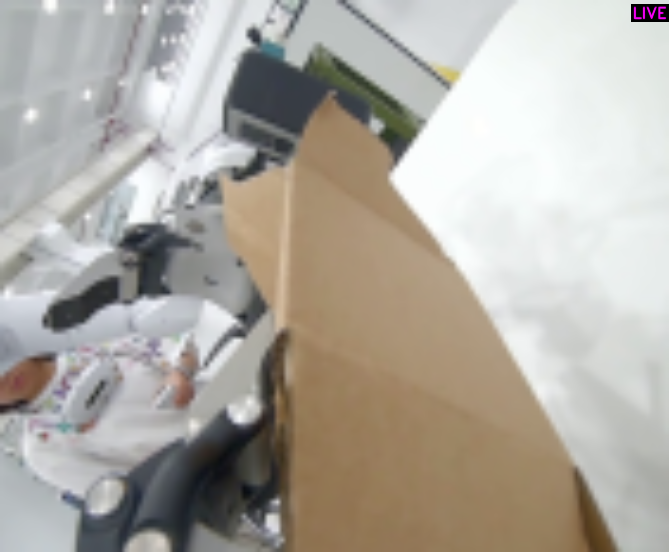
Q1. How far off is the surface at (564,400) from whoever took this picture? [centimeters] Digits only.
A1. 23.2

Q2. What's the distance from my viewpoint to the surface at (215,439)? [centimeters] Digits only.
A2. 7.1

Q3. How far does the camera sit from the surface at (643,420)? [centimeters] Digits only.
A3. 19.1

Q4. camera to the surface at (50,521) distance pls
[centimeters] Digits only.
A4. 34.7

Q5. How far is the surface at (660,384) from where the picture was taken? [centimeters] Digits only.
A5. 19.1

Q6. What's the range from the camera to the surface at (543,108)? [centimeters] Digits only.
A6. 36.4

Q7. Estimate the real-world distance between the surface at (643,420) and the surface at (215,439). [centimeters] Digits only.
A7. 22.8

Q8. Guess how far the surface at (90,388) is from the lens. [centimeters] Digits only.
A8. 75.8

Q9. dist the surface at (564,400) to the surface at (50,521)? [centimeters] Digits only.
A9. 51.6

